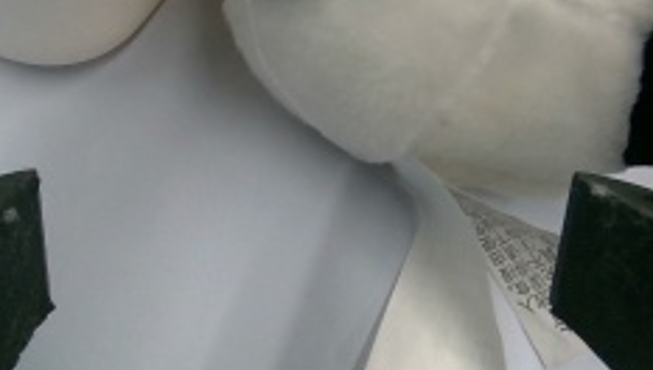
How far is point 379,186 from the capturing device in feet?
0.610

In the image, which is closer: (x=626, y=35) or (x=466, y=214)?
(x=626, y=35)

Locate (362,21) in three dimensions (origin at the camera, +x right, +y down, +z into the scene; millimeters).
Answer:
(7, -34, 126)

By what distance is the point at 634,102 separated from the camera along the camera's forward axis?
13.2cm

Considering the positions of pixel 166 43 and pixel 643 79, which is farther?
pixel 166 43

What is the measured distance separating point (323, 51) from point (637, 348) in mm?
80

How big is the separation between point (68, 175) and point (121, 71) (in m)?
0.038

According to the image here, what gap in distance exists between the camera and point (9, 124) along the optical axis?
0.163m

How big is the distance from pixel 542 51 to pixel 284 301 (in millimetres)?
87

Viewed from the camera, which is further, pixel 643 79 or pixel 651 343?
pixel 643 79

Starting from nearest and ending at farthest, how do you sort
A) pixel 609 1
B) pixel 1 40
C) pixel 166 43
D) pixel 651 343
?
pixel 651 343 → pixel 609 1 → pixel 1 40 → pixel 166 43

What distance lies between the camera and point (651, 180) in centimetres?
21.5

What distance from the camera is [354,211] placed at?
180mm

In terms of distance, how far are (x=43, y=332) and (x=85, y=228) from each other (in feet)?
0.094

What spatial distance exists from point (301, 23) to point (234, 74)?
63 mm

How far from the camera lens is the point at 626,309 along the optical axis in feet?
0.284

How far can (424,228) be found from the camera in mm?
184

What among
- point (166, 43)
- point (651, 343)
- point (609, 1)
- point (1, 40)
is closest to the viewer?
point (651, 343)

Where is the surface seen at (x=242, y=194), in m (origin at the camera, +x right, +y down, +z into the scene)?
(-0.024, 0.003, 0.173)

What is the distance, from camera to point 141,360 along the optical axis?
147 mm

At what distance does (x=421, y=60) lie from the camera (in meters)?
0.128

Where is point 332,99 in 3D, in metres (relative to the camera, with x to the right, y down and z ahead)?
(0.001, -0.020, 0.140)
